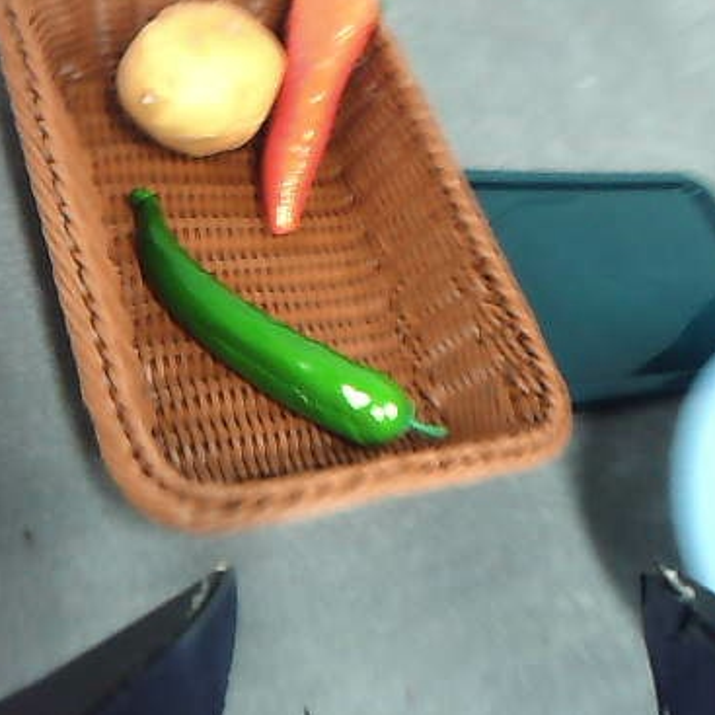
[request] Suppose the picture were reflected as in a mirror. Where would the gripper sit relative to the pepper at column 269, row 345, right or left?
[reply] Left
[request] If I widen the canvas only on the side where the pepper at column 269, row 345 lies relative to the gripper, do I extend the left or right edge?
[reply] Left
